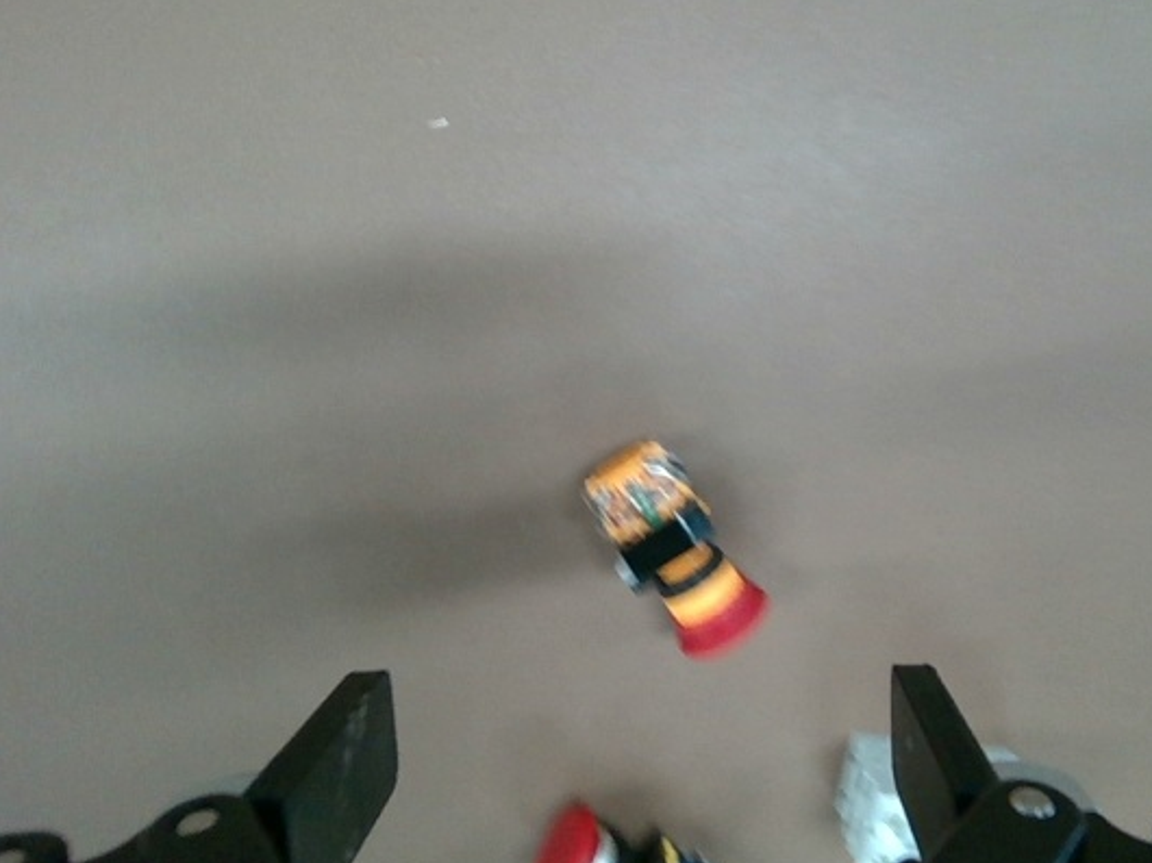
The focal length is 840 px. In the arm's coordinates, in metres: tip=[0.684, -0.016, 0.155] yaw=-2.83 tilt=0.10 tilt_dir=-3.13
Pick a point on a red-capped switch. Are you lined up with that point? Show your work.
Red-capped switch: at (618, 861)
Spot straight below the gripper: (625, 488)
Offset right in the picture ≈ -0.007 m
Offset up in the picture ≈ -0.152 m
Picture right, in the arm's axes = (cos(yaw), sin(yaw)) = (cos(-2.83), sin(-2.83)) = (-0.952, -0.307)
Picture up, in the arm's axes = (-sin(yaw), cos(yaw)) = (0.307, -0.952)
Move = offset right × picture right + offset up × picture up = -0.007 × (-0.952, -0.307) + (-0.152) × (0.307, -0.952) = (-0.040, 0.147) m
Goal = tip + move = (0.684, -0.016) + (-0.040, 0.147) = (0.644, 0.131) m
Distance to move = √((-0.040)² + 0.147²) = 0.152 m
Lined up (within 0.02 m)? 0.152 ≥ 0.02, so no
